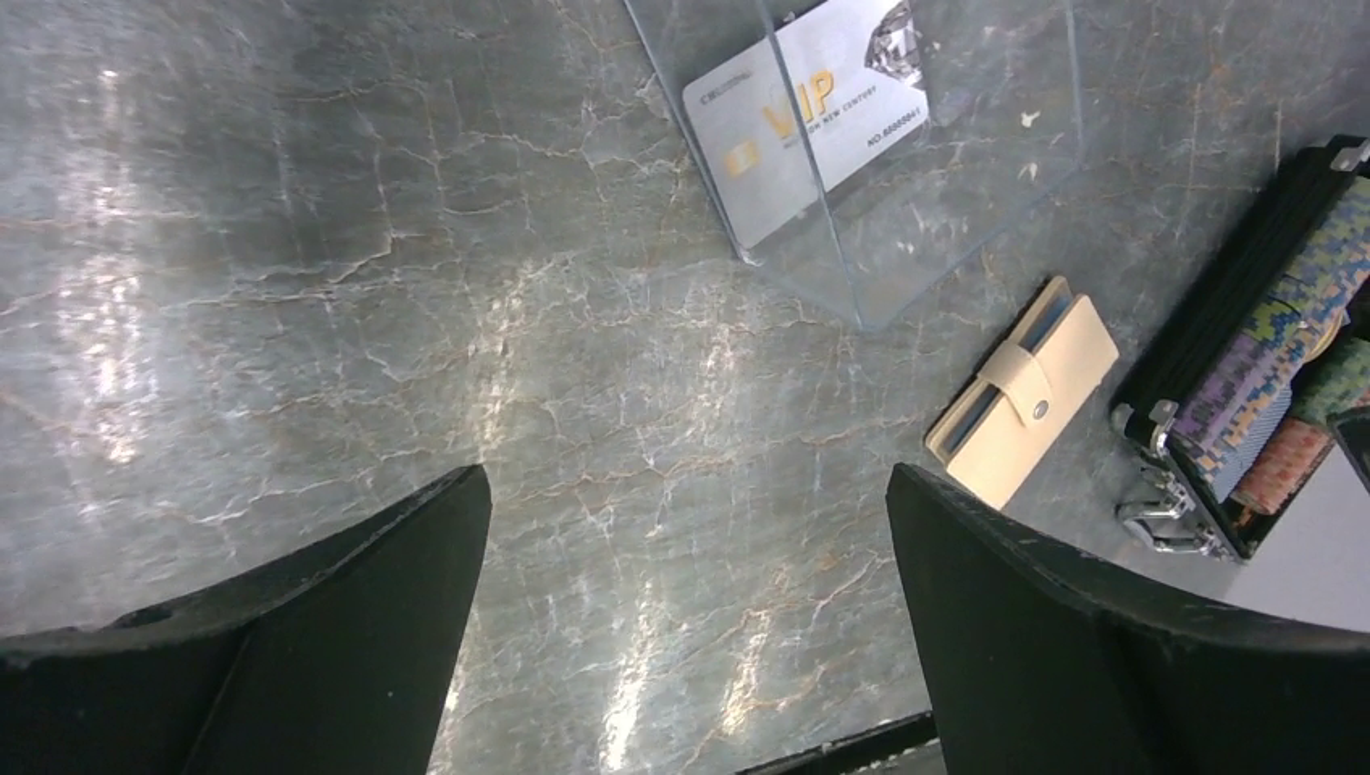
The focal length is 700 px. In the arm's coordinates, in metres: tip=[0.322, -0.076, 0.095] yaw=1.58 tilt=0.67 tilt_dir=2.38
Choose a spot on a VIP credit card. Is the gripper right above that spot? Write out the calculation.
VIP credit card: at (848, 49)
Going straight down, the gripper lands at: (552, 348)
Offset right in the image ≈ 0.106 m
Offset up in the image ≈ 0.087 m
Image right, in the arm's axes = (cos(yaw), sin(yaw)) = (cos(1.58), sin(1.58)) = (-0.009, 1.000)
Image up, in the arm's axes = (-sin(yaw), cos(yaw)) = (-1.000, -0.009)
Move = offset right × image right + offset up × image up = 0.106 × (-0.009, 1.000) + 0.087 × (-1.000, -0.009) = (-0.088, 0.105) m
Goal = tip + move = (0.322, -0.076) + (-0.088, 0.105) = (0.234, 0.029) m
Length of the move = √((-0.088)² + 0.105²) = 0.137 m
Lined up (within 0.02 m)? 0.137 ≥ 0.02, so no
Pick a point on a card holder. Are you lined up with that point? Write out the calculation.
Card holder: at (991, 436)
Going straight down, the gripper lands at: (552, 348)
Offset right in the image ≈ 0.206 m
Offset up in the image ≈ -0.080 m
Image right, in the arm's axes = (cos(yaw), sin(yaw)) = (cos(1.58), sin(1.58)) = (-0.009, 1.000)
Image up, in the arm's axes = (-sin(yaw), cos(yaw)) = (-1.000, -0.009)
Move = offset right × image right + offset up × image up = 0.206 × (-0.009, 1.000) + (-0.080) × (-1.000, -0.009) = (0.078, 0.207) m
Goal = tip + move = (0.322, -0.076) + (0.078, 0.207) = (0.400, 0.131) m
Length of the move = √(0.078² + 0.207²) = 0.221 m
Lined up (within 0.02 m)? 0.221 ≥ 0.02, so no
